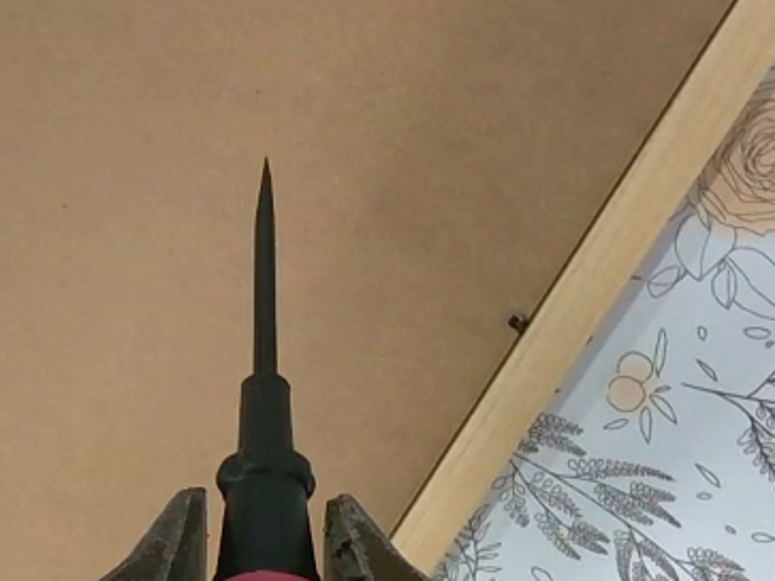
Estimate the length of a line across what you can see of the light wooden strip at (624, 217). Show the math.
Physical size ≈ 1.6 cm
Opposite edges: (606, 205), (654, 237)
Size in pixels = √((654 − 606)² + (237 − 205)²) = 58 px
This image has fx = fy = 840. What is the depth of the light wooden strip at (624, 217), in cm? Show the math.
Depth = focal length × physical size / size in pixels = 840 × 1.6 / 58 = 23.2 cm
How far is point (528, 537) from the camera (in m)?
0.26
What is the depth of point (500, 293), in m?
0.24
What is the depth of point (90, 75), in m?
0.26
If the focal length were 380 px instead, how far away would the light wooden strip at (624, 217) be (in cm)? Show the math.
Depth = focal length × physical size / size in pixels = 380 × 1.6 / 58 = 10.5 cm
